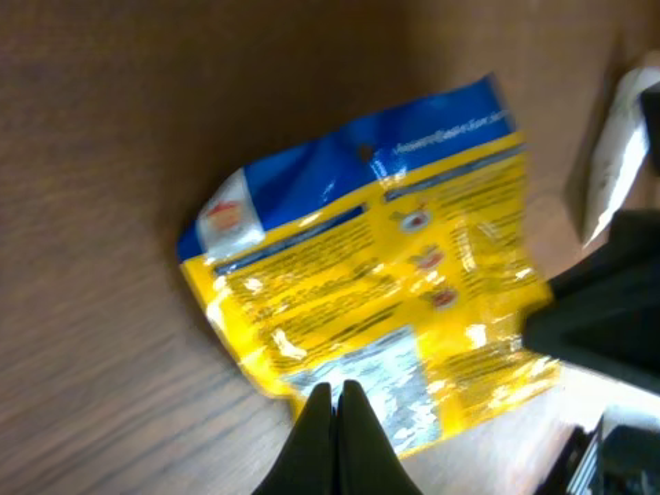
Input: What's the distance from my viewpoint to pixel (164,70)?
Output: 14.4 centimetres.
Input: which is deeper pixel (494,24) or pixel (114,99)
Output: Pixel (494,24).
Input: the camera and pixel (604,61) more than 89 centimetres apart? Yes or no?
Output: No.
Input: From where this photo was taken, how far away is pixel (138,293)?
Output: 14.7 centimetres.
Input: Please verify whether the lens is less than 90 centimetres from pixel (571,263). Yes or no?
Output: Yes.
